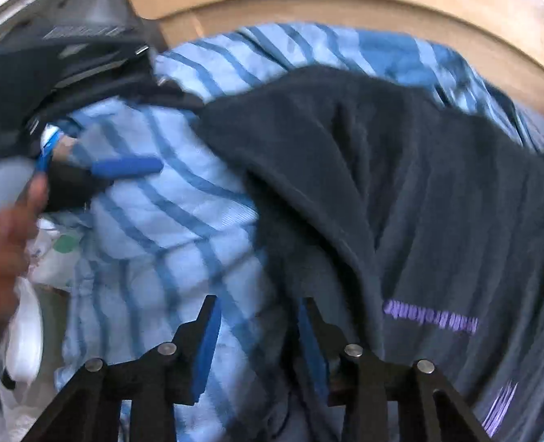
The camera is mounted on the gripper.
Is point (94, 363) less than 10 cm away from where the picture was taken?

yes

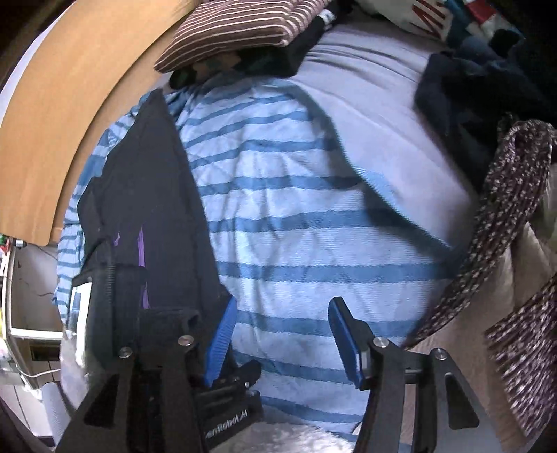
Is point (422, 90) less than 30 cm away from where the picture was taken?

yes

